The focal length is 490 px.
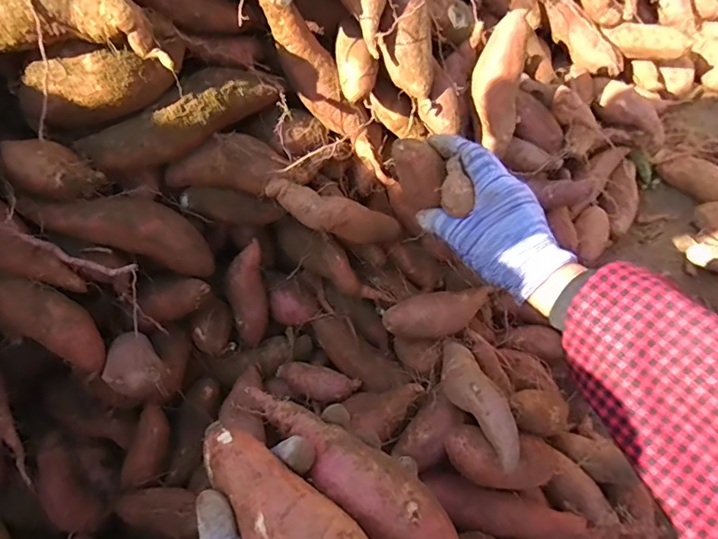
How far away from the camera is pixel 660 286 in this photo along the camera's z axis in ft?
1.070

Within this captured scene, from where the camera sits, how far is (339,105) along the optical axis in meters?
0.477

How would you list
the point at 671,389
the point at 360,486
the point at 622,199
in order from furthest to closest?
the point at 622,199 > the point at 671,389 > the point at 360,486

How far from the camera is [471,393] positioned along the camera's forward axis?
397mm

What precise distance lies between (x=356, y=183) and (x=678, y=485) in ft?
1.219

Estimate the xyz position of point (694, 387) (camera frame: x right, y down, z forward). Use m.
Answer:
(0.193, 0.069, 0.303)

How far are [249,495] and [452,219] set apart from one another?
10.18 inches

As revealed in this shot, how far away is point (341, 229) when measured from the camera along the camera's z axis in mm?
473

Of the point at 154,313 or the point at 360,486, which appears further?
the point at 154,313

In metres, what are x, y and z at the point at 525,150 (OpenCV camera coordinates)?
(0.183, -0.132, 0.561)

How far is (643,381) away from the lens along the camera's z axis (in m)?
0.318

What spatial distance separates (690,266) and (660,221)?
0.070 m

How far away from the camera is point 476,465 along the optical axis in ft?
1.254

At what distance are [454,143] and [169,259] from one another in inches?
10.55

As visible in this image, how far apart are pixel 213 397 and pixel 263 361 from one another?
61mm

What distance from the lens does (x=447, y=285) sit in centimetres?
55.9

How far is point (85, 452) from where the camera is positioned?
44.9 cm

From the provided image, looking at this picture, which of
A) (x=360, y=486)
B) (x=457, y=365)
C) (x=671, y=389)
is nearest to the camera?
(x=360, y=486)

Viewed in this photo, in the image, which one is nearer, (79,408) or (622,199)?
(79,408)

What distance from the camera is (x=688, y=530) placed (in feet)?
0.986

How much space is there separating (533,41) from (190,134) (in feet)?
1.371

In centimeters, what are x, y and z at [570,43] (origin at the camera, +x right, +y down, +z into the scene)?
(26.9, -29.2, 65.6)

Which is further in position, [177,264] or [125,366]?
[177,264]
